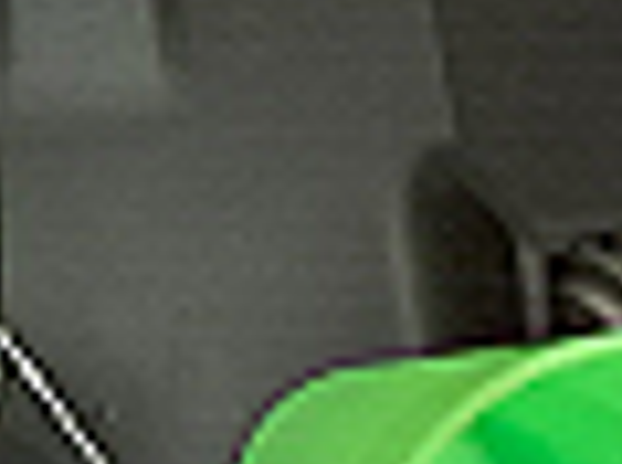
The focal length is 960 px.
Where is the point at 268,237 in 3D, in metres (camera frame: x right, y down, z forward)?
(-0.020, 0.002, 0.438)

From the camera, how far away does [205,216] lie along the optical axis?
1.418 feet

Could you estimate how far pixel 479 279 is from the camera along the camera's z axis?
1.445ft

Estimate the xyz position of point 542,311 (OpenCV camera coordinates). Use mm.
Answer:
(90, 31, 416)

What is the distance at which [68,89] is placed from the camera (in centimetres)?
42.5

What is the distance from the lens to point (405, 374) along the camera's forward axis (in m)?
0.18

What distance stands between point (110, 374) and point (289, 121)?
0.470 feet

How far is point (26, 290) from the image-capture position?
1.321ft

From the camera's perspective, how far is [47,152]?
1.368ft

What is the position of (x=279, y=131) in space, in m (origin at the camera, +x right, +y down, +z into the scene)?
(-0.016, -0.047, 0.450)

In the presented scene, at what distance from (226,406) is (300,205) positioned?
0.10m

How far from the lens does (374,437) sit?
0.17m

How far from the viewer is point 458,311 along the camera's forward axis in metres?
0.44

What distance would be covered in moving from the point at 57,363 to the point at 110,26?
0.519ft

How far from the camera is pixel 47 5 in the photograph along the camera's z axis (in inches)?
16.86
